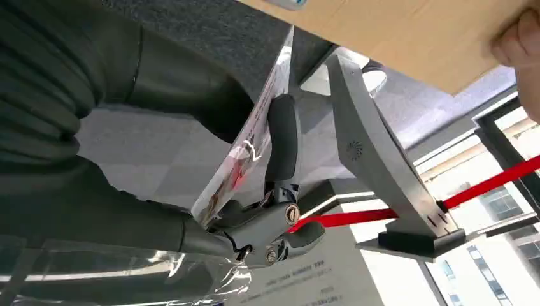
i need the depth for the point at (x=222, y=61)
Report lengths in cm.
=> about 127 cm
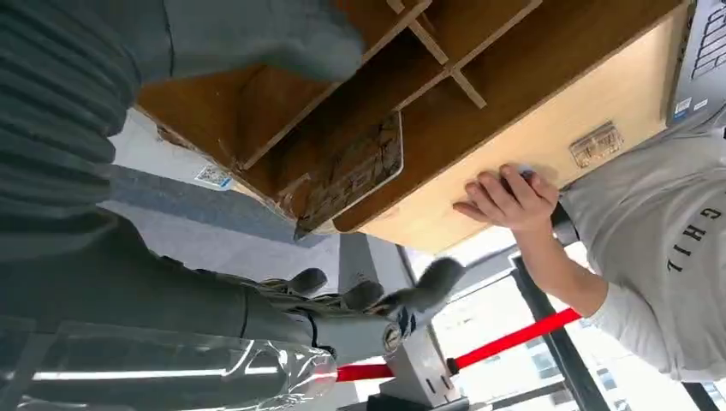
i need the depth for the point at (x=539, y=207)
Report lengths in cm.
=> about 53 cm
